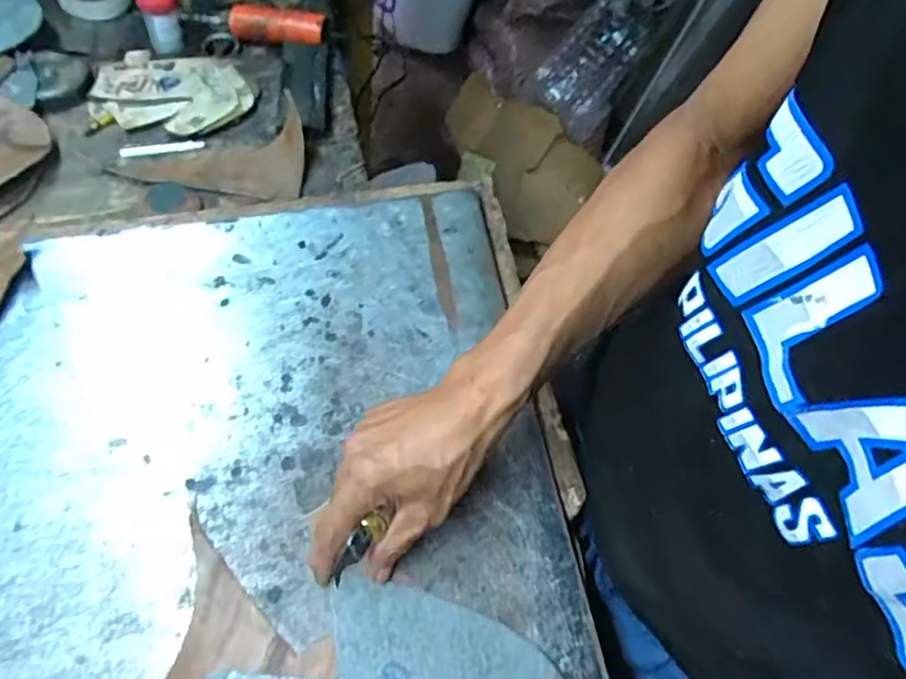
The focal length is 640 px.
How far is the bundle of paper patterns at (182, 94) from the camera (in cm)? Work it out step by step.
Endpoints: (91, 86), (255, 102)
Physical size ~ 17.7 cm
Size in the image = sqrt((255 - 91)**2 + (102 - 86)**2) = 165 px
Distance from the camera = focal length * physical size / size in the image = 640 * 17.7 / 165 = 68.7 cm
